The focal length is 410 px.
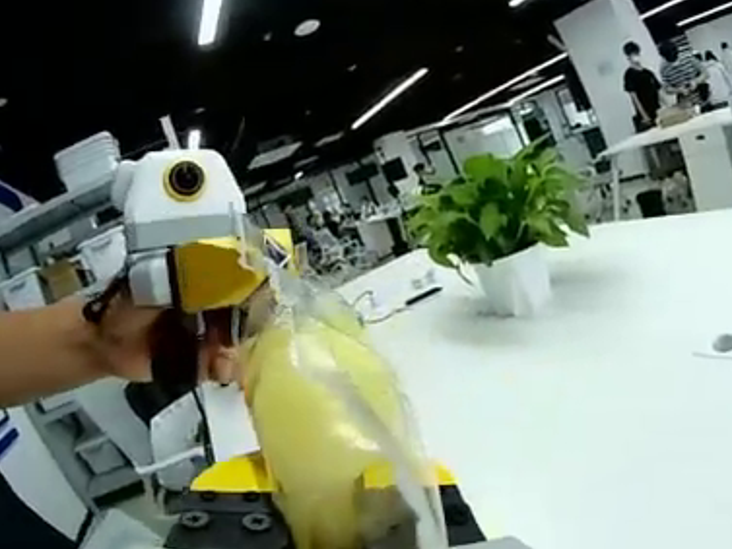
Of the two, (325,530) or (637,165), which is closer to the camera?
(325,530)

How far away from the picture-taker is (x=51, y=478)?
1.663 meters

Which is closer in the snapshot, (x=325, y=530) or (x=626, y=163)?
(x=325, y=530)

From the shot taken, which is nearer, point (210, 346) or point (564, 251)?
point (210, 346)

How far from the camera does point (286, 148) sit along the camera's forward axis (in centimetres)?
527.4

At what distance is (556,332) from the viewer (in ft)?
2.112

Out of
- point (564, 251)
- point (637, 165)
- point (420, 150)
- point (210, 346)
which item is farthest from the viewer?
point (420, 150)

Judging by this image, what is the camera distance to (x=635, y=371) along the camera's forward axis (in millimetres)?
438

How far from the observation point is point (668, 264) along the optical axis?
2.132 ft

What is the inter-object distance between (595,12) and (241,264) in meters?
5.487

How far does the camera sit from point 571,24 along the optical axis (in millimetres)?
3972

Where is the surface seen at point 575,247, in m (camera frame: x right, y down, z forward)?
(0.581, -0.072, 1.026)

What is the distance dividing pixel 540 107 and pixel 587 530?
5.873m

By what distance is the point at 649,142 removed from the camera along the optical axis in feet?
7.970

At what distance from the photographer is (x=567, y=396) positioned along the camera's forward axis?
1.533ft

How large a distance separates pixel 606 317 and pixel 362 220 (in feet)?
16.569

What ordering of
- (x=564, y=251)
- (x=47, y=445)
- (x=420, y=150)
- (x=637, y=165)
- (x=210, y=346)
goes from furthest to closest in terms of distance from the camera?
(x=420, y=150)
(x=637, y=165)
(x=47, y=445)
(x=564, y=251)
(x=210, y=346)

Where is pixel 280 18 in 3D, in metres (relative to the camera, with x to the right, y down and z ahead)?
(-0.671, -2.163, 2.908)

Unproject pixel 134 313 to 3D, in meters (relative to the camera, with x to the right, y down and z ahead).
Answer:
(-0.147, 0.026, 0.231)

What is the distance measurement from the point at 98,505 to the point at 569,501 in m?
2.872

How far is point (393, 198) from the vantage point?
5.548m

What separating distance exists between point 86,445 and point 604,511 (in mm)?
2843

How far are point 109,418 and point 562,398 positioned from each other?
1.361 meters
